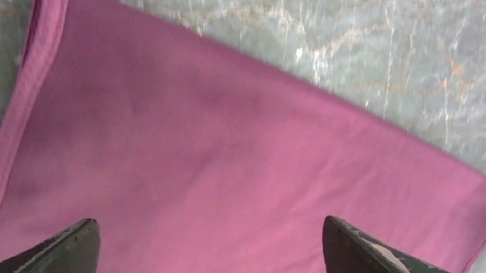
**Is the gripper going to be short of the cloth at pixel 167,140 even after moving 1 in in the direction it points?
(a) No (b) Yes**
b

**For the next grasp on the cloth at pixel 167,140, shift left or shift right?
(a) right (b) left**
b

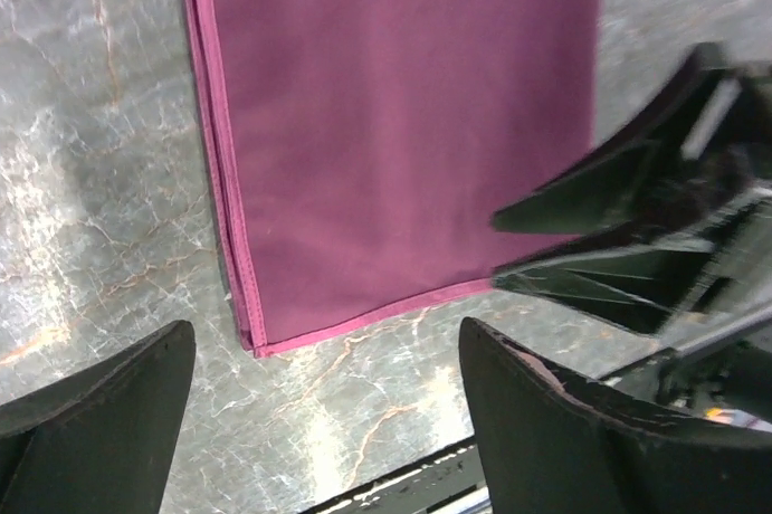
**Is the gripper going to be short of the cloth at pixel 397,111 even after moving 2.8 in in the direction it points?
(a) Yes (b) No**
a

**For the next grasp on the cloth at pixel 397,111, shift left or shift right?
(a) left (b) right**
b

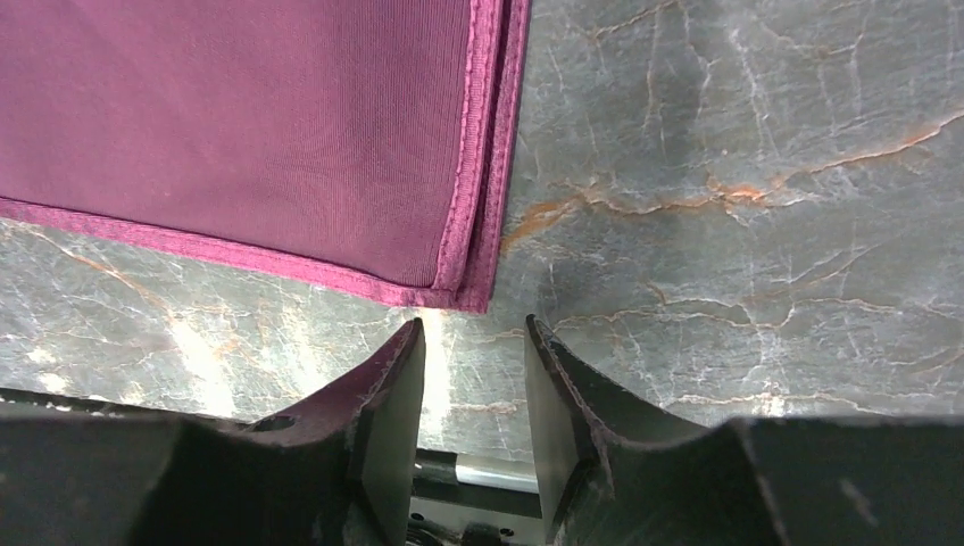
**Is the gripper going to be short of the cloth at pixel 272,137 even after moving 1 in in the direction it points?
(a) No (b) Yes**
b

**For the next grasp on the cloth at pixel 272,137, shift left or shift right?
(a) left (b) right**
a

